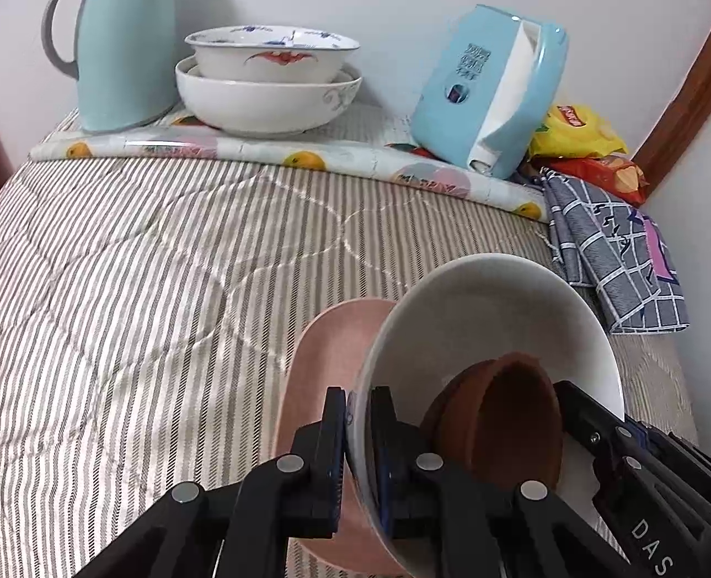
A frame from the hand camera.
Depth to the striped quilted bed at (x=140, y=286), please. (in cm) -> 20.3 centimetres.
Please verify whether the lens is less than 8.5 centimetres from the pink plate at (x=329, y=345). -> No.
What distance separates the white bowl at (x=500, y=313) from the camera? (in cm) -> 13.7 centimetres.
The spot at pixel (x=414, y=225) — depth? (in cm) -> 29.5 centimetres.
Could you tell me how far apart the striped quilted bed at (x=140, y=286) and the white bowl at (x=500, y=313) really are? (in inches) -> 8.7 inches.
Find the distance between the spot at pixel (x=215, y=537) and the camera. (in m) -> 0.059 metres.
